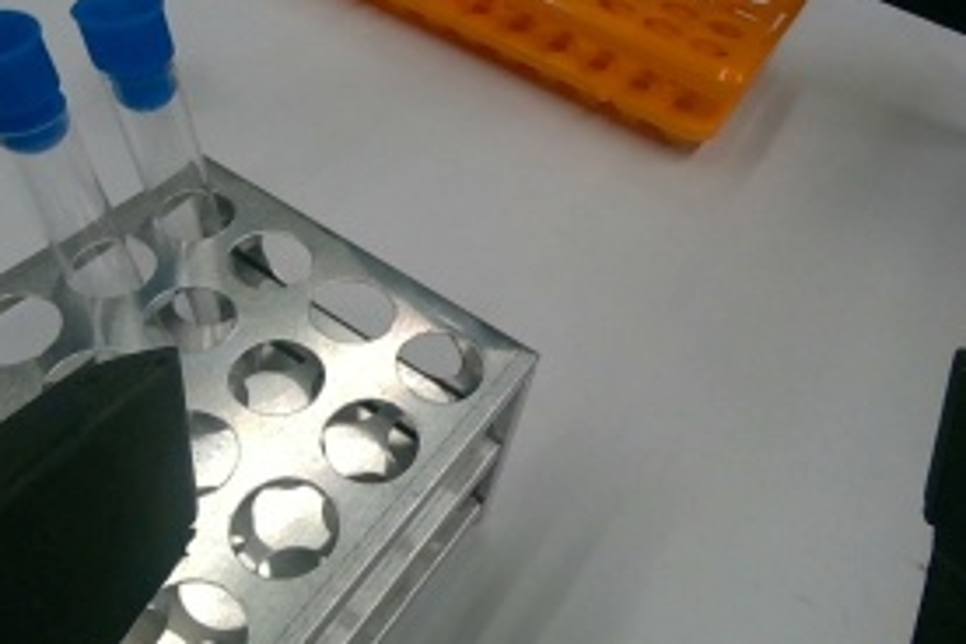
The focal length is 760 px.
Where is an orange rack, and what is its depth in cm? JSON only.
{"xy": [617, 5], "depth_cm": 34.0}
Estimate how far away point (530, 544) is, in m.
0.22
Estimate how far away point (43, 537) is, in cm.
6.3
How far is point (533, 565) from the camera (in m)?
0.21
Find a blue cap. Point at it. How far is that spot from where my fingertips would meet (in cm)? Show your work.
Where the fingertips would meet: at (560, 366), depth ≈ 11.2 cm
Blue cap: at (120, 15), depth ≈ 14.0 cm
Forward = object depth - fingertip depth = 14.0 - 11.2 = 2.8 cm
Right of the fingertips ≈ -7.9 cm
Down from the fingertips ≈ -6.3 cm
Straight-line distance = √(forward² + right² + down²) = √(2.8² + (-7.9)² + (-6.3)²) = 10.5 cm
